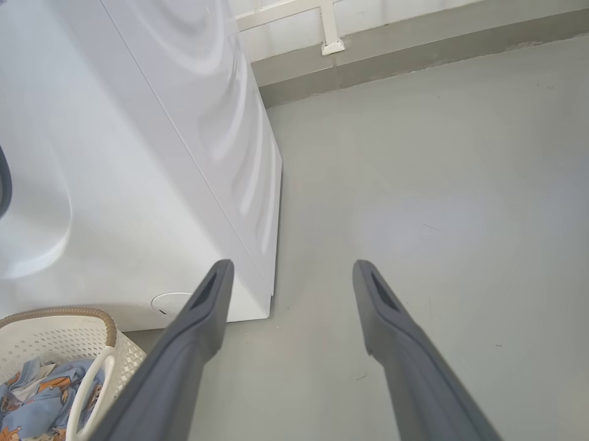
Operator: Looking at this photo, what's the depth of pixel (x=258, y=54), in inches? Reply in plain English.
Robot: In this image, the depth of pixel (x=258, y=54) is roughly 40.8 in.
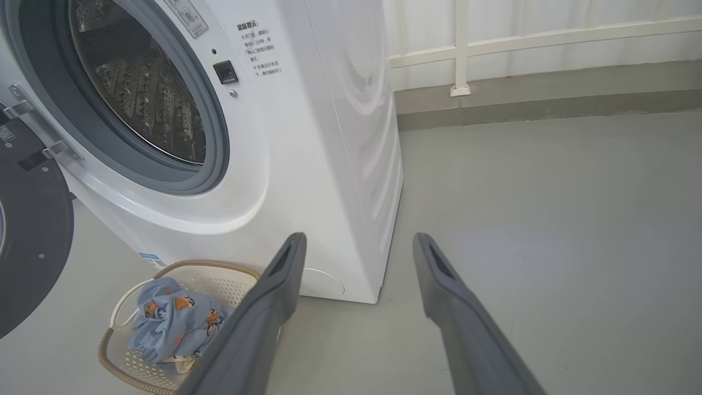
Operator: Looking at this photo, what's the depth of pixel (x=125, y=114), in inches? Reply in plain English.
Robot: In this image, the depth of pixel (x=125, y=114) is roughly 19.0 in.
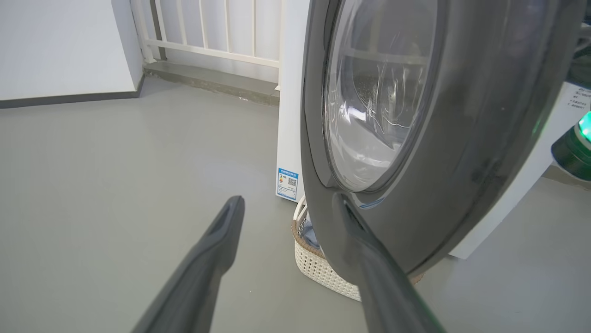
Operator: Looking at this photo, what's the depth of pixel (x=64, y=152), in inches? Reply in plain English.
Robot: In this image, the depth of pixel (x=64, y=152) is roughly 34.1 in.
